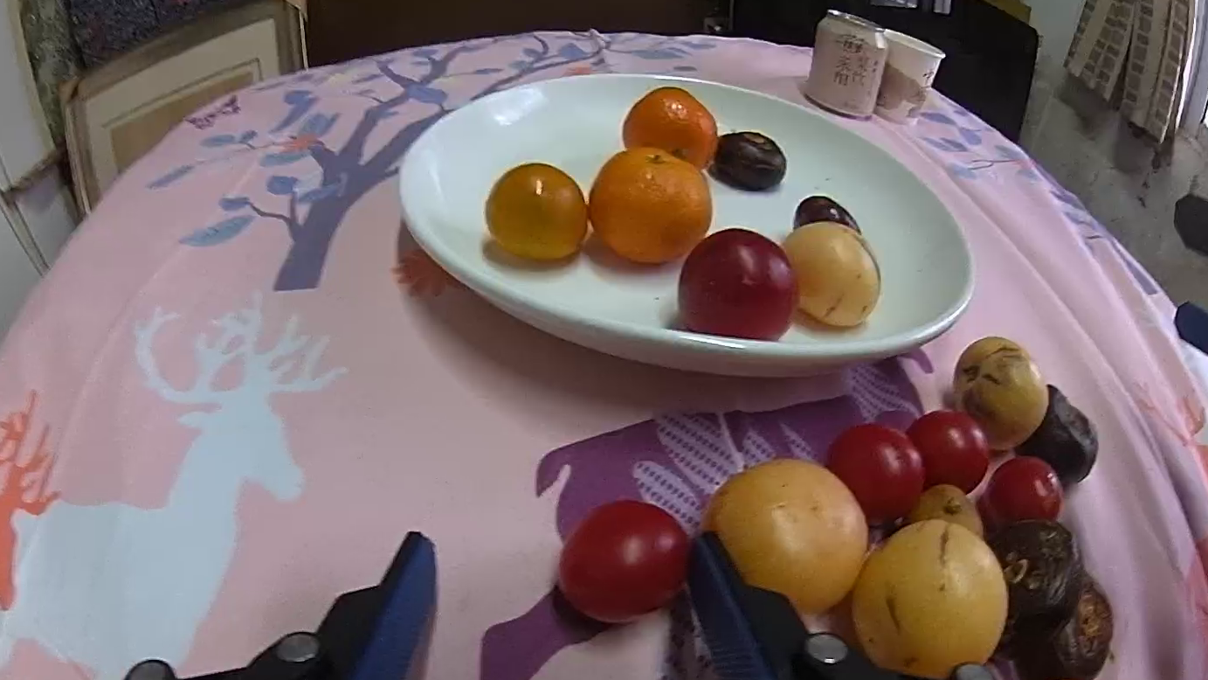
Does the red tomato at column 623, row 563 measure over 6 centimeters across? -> nope
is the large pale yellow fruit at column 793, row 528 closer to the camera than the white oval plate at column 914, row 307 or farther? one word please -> closer
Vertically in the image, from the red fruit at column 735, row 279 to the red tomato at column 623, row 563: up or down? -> down
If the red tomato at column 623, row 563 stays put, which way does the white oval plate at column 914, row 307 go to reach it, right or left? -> left
